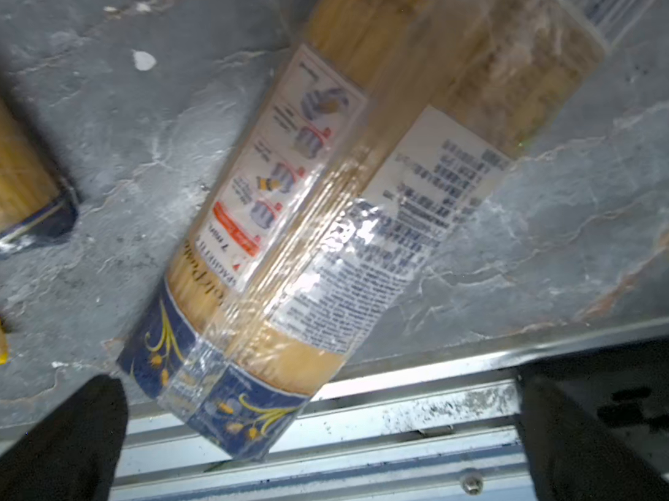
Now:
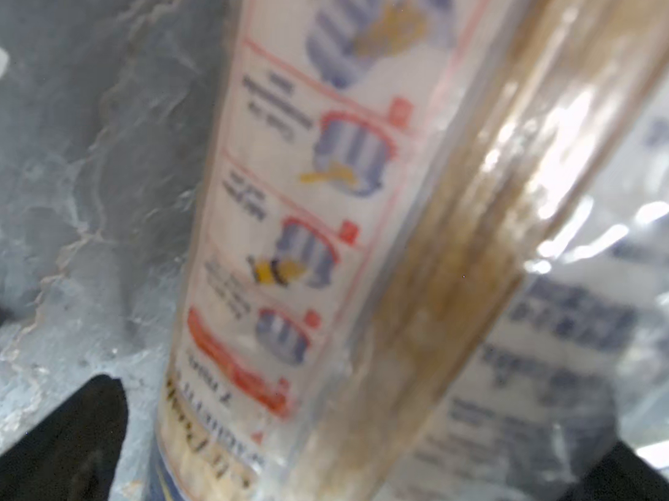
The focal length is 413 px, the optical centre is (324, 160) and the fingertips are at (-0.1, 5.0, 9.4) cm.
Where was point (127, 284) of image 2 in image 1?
[167, 194]
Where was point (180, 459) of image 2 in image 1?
[183, 288]
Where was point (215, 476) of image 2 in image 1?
[204, 293]
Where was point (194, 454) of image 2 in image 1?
[194, 282]
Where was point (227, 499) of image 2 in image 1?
[207, 307]
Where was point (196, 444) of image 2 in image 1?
[197, 276]
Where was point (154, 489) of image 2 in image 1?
[152, 315]
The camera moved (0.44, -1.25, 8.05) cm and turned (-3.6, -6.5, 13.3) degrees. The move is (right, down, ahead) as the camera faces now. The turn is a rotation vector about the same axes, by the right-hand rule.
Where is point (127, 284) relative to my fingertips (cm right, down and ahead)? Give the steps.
In image 1: (167, 194)
Lens distortion: small
Without the rotation = (167, 194) rotated by (3.6, 6.5, -13.3) degrees = (227, 196)
Parallax in x = 227 - 127 = 100 px
Pixels from centre = 227 - 324 = -97 px
Depth = (focal length × move right - pixels from centre × move ahead) / parallax = (413 × 0.44 - (-97) × 8.05) / 100 = (181.72 - (-780.85)) / 100 = 962.57 / 100 = 9.6 cm
Right of the camera ≈ -4.6 cm
Down from the camera ≈ 2.7 cm
From the fingertips = (right, down, depth) - fingertips = (-4.6, 2.7, 9.6) - (-0.1, 5.0, 9.4) = (-4.5, -2.3, 0.2) cm
Between the fingers? no
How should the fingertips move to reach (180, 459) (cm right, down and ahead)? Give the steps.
In image 1: (183, 288)
Lens distortion: small
Without the rotation = (183, 288) rotated by (3.6, 6.5, -13.3) degrees = (264, 279)
Parallax in y = 279 - 459 = -180 px
Pixels from centre = 279 - 160 = 119 px
Depth = (focal length × move down - pixels from centre × move ahead) / parallax = (413 × (-1.25) - 119 × 8.05) / (-180) = (-516.25 - 957.95) / (-180) = -1474.2 / (-180) = 8.2 cm
Right of the camera ≈ -2.8 cm
Down from the camera ≈ 5.6 cm
From the fingertips = (right, down, depth) - fingertips = (-2.8, 5.6, 8.2) - (-0.1, 5.0, 9.4) = (-2.7, 0.6, -1.2) cm
Between the fingers? maybe
